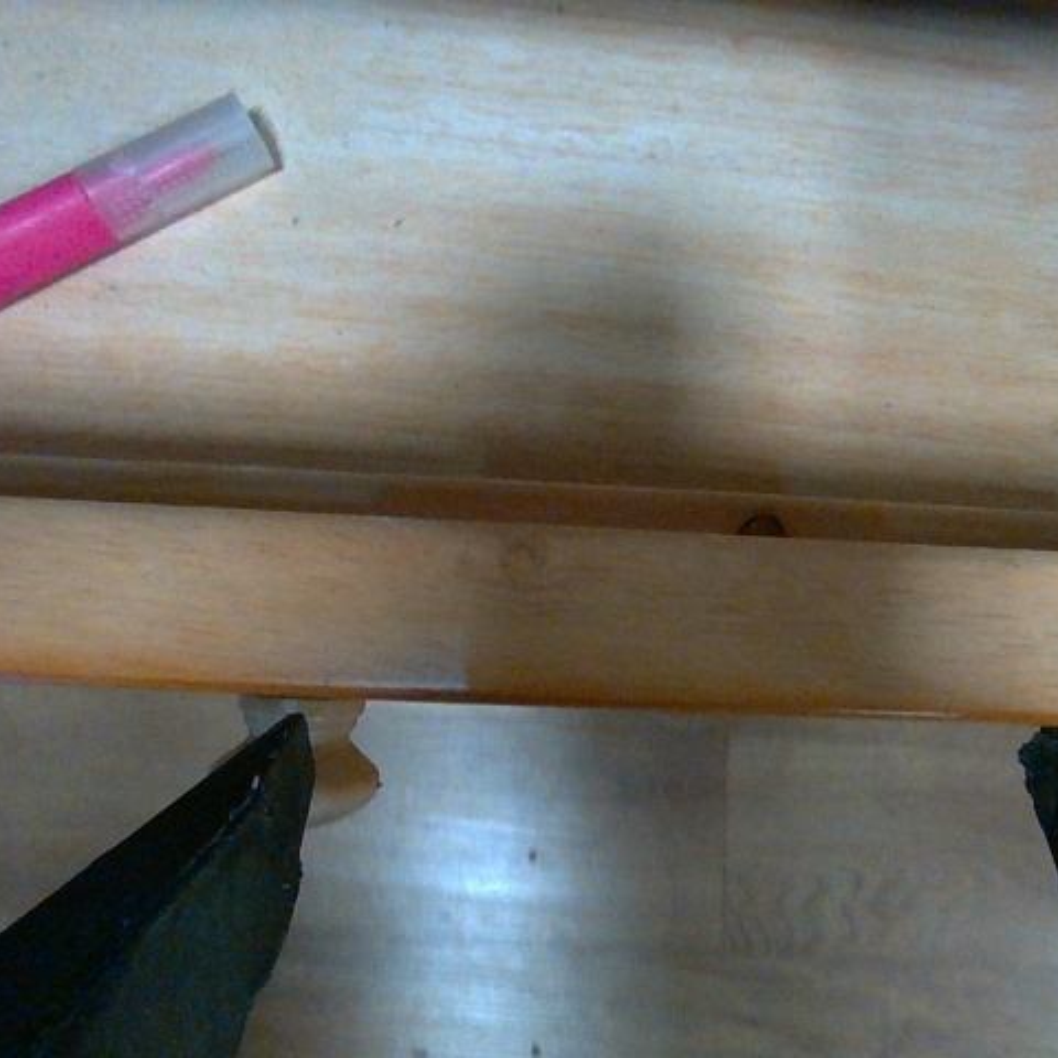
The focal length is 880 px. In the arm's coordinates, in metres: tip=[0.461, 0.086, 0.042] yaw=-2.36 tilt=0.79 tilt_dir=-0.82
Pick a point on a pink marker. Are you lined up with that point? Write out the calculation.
Pink marker: at (65, 219)
Going straight down, the gripper lands at: (651, 735)
Offset right in the picture ≈ -0.112 m
Offset up in the picture ≈ 0.103 m
Picture right, in the arm's axes = (cos(yaw), sin(yaw)) = (cos(-2.36), sin(-2.36)) = (-0.710, -0.704)
Picture up, in the arm's axes = (-sin(yaw), cos(yaw)) = (0.704, -0.710)
Move = offset right * picture right + offset up * picture up = -0.112 * (-0.710, -0.704) + 0.103 * (0.704, -0.710) = (0.152, 0.006) m
Target = tip + move = (0.461, 0.086) + (0.152, 0.006) = (0.613, 0.092) m
Length of the move = sqrt(0.152^2 + 0.006^2) = 0.152 m
Lined up (within 0.02 m)? 0.152 >= 0.02, so no
